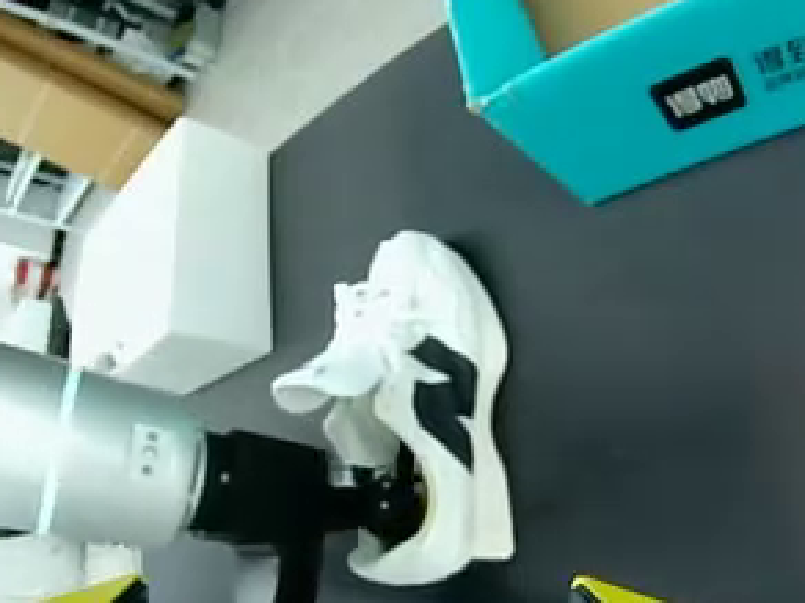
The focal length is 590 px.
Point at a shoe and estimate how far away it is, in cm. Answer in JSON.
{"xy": [409, 367], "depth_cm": 41.6}
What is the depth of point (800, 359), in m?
0.291
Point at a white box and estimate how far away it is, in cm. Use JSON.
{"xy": [172, 312], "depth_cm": 60.1}
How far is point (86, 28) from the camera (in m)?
2.720
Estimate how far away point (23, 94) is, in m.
2.811
